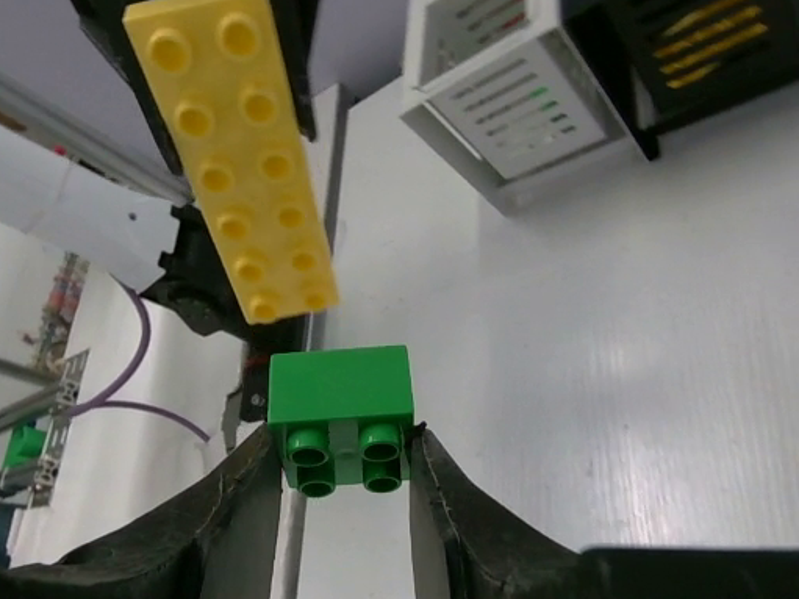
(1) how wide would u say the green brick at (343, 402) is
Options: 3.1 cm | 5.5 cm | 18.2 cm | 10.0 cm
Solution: 3.1 cm
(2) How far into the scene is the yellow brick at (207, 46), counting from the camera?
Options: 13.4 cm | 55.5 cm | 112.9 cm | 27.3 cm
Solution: 13.4 cm
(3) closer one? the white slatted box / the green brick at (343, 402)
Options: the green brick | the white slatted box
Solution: the green brick
